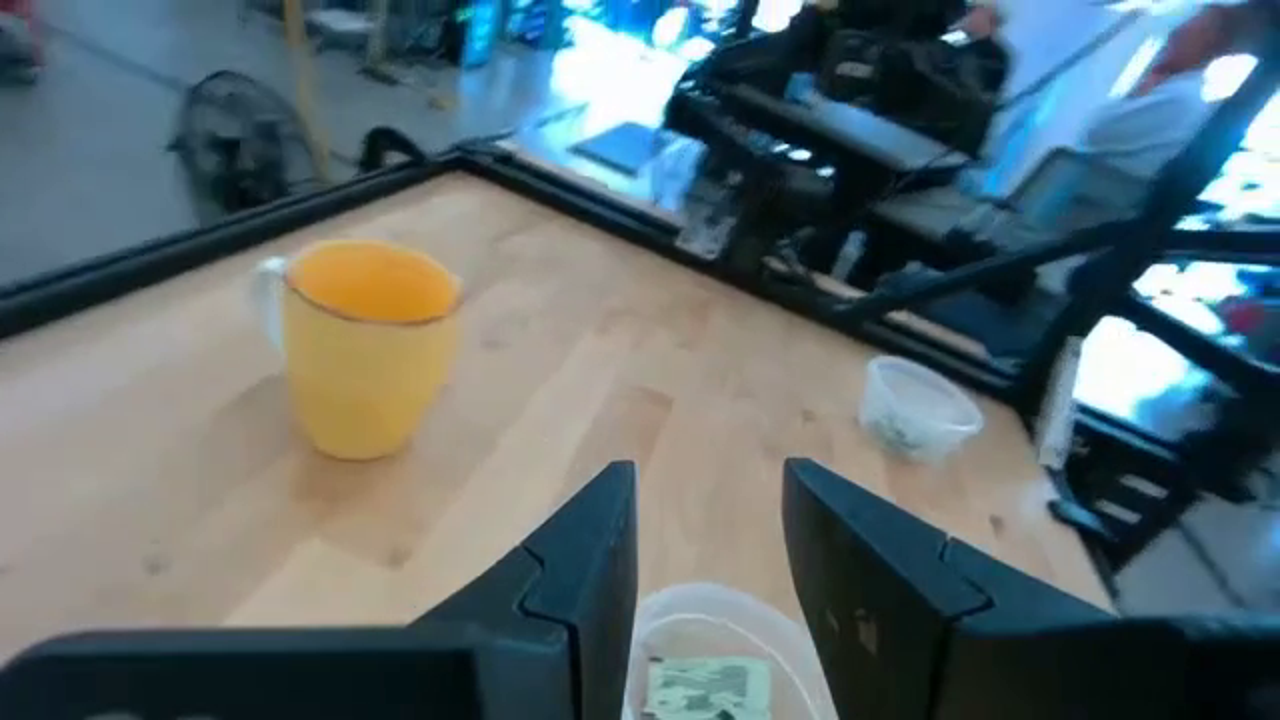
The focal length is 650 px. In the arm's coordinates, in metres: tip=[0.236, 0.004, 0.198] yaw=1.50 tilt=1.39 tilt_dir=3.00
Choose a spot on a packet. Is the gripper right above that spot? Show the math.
Packet: at (705, 689)
Where the gripper would land: below the image
Error right in the image ≈ 0.082 m
Error up in the image ≈ 0.085 m
Image right, in the arm's axes = (cos(yaw), sin(yaw)) = (cos(1.50), sin(1.50)) = (0.071, 0.997)
Image up, in the arm's axes = (-sin(yaw), cos(yaw)) = (-0.997, 0.071)
Move = error right · image right + error up · image up = 0.082 · (0.071, 0.997) + 0.085 · (-0.997, 0.071) = (-0.079, 0.088) m
New position = tip + move = (0.236, 0.004) + (-0.079, 0.088) = (0.157, 0.092) m
Distance to move = √((-0.079)² + 0.088²) = 0.118 m
Lined up (within 0.02 m)? 0.118 ≥ 0.02, so no
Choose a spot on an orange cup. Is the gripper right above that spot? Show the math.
Orange cup: at (371, 349)
Where the gripper would land: below the image
Error right in the image ≈ -0.105 m
Error up in the image ≈ 0.183 m
Image right, in the arm's axes = (cos(yaw), sin(yaw)) = (cos(1.50), sin(1.50)) = (0.071, 0.997)
Image up, in the arm's axes = (-sin(yaw), cos(yaw)) = (-0.997, 0.071)
Move = error right · image right + error up · image up = -0.105 · (0.071, 0.997) + 0.183 · (-0.997, 0.071) = (-0.190, -0.092) m
New position = tip + move = (0.236, 0.004) + (-0.190, -0.092) = (0.046, -0.088) m
Distance to move = √((-0.190)² + (-0.092)²) = 0.211 m
Lined up (within 0.02 m)? 0.211 ≥ 0.02, so no
